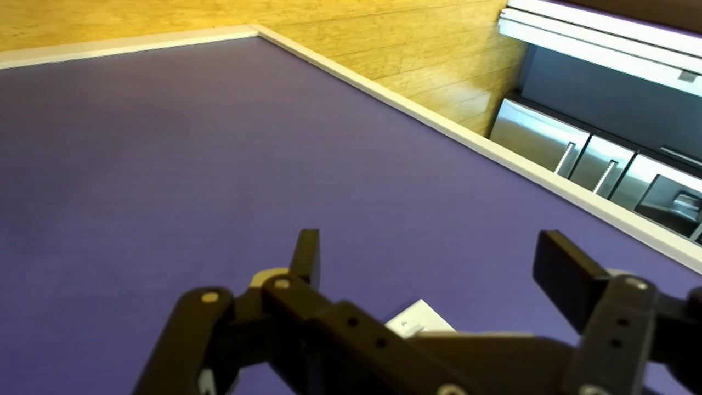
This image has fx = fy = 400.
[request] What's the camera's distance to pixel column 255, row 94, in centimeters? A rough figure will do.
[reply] 87cm
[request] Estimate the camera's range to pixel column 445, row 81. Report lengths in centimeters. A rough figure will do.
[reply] 230cm
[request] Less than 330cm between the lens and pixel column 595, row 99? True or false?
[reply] True
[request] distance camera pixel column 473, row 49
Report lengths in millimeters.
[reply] 2309mm
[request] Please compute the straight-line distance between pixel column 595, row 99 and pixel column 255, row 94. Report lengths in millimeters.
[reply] 2296mm
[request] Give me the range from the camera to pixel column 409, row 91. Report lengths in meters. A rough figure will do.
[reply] 2.15m
